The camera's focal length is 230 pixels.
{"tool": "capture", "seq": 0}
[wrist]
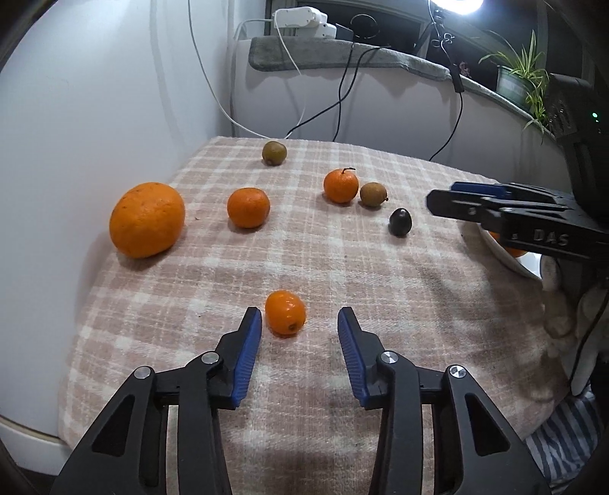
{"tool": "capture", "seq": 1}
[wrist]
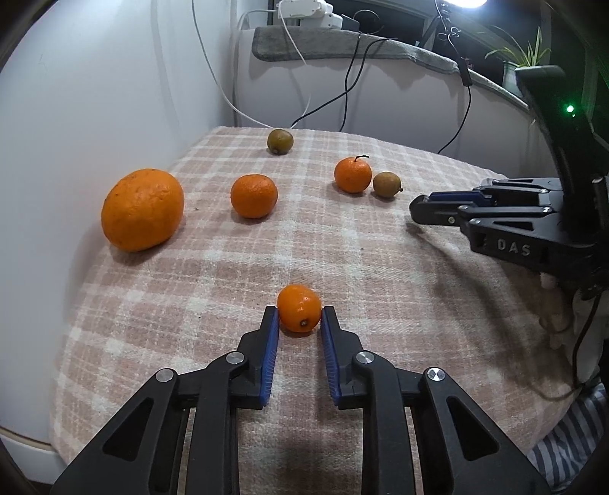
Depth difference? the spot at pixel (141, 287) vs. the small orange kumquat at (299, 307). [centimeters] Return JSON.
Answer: {"value_cm": 2.2}
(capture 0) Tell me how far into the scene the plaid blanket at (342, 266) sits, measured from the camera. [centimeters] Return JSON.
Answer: {"value_cm": 17.8}
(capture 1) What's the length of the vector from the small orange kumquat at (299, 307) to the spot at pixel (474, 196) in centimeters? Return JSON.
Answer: {"value_cm": 15.6}
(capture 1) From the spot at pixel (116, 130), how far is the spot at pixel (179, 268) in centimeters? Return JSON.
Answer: {"value_cm": 15.6}
